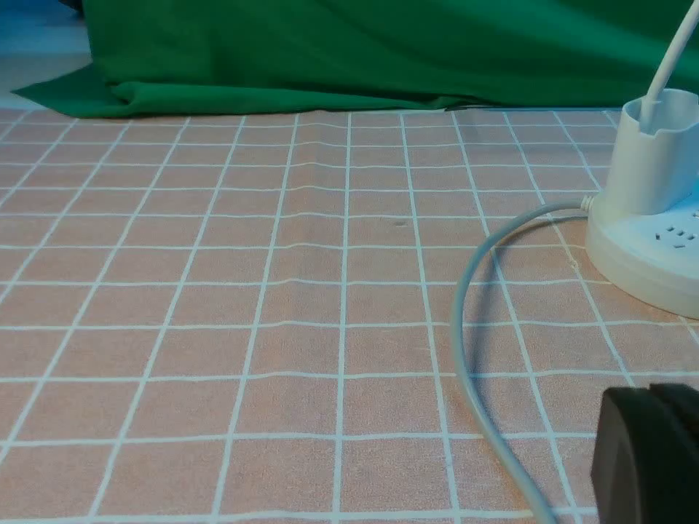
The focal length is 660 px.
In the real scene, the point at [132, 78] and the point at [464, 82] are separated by 309 millimetres, point to point.
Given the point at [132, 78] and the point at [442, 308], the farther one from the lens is the point at [132, 78].
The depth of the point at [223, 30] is 605 millimetres.
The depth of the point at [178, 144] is 563 millimetres.
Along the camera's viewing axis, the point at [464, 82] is 609 millimetres out.
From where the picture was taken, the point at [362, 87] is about 622 millimetres away.
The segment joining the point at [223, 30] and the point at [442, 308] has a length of 372 millimetres.
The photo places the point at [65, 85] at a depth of 663 millimetres.
